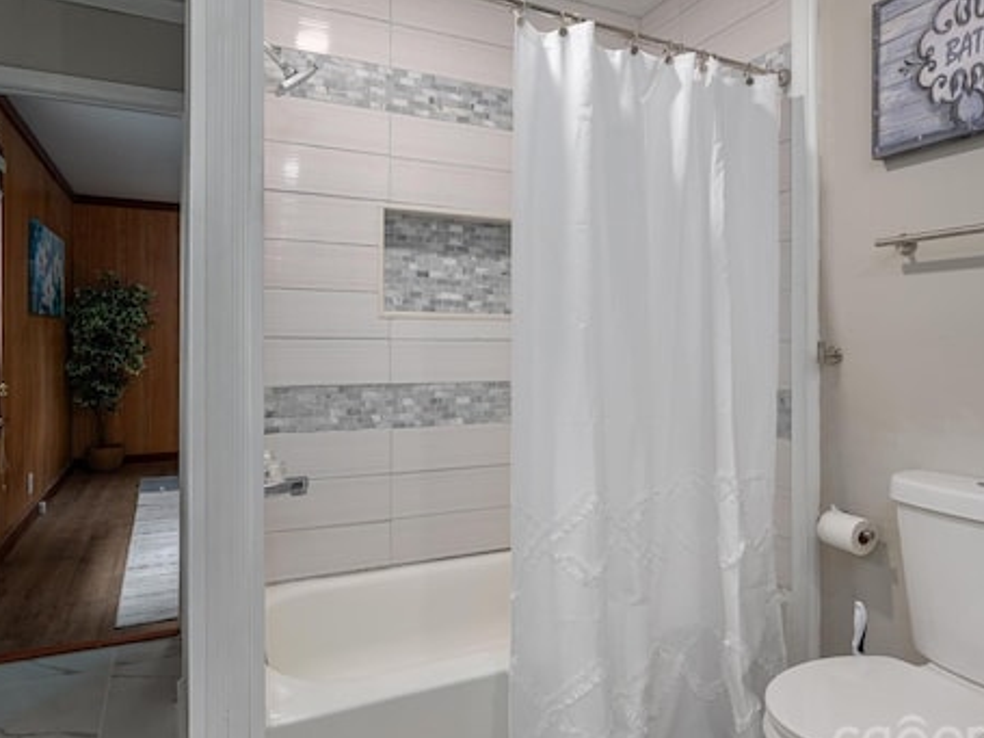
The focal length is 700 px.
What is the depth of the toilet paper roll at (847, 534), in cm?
181.0
